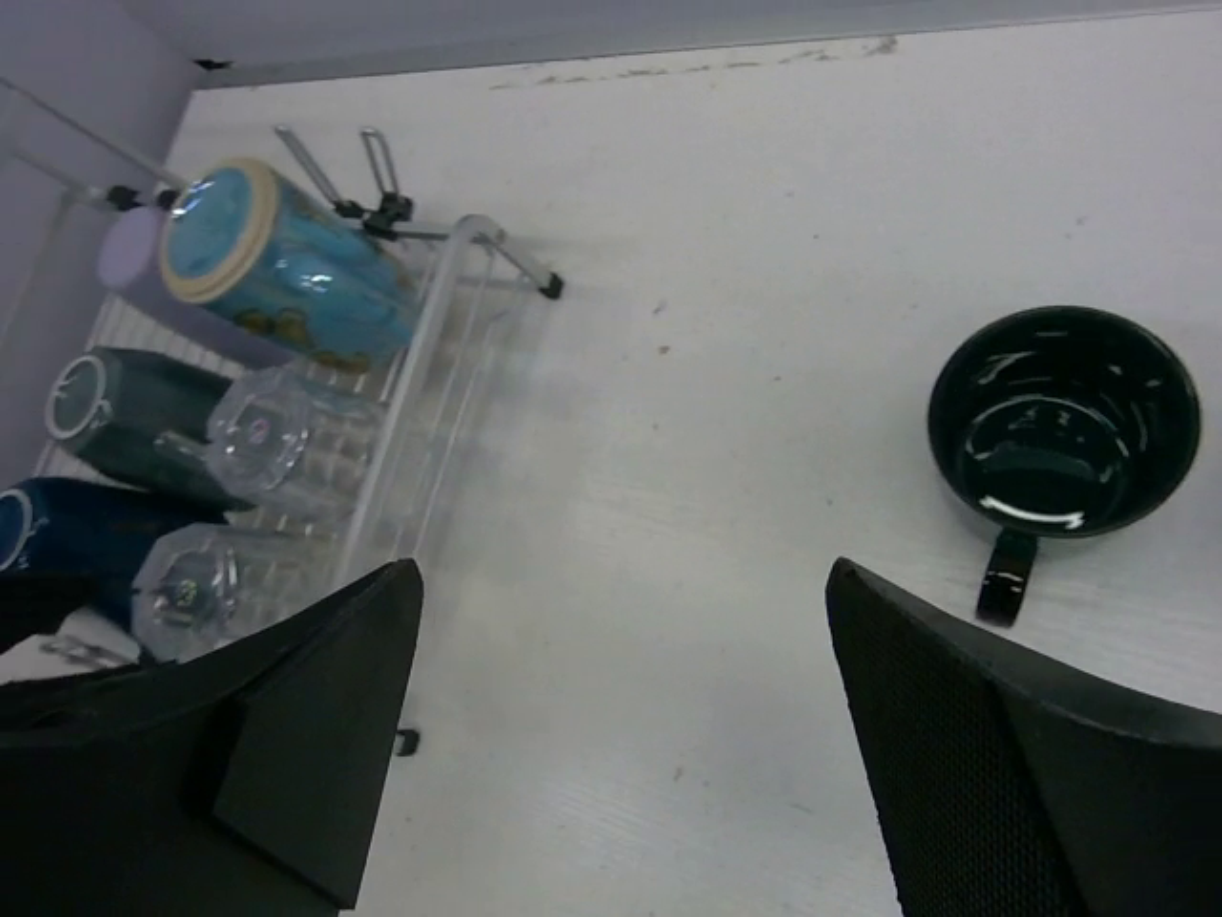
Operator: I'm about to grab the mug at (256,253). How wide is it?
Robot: 76 millimeters.
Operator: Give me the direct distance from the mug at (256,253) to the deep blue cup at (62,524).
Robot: 181 millimeters.
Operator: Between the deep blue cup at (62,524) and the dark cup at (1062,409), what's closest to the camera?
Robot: The dark cup.
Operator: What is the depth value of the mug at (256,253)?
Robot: 366 millimeters.
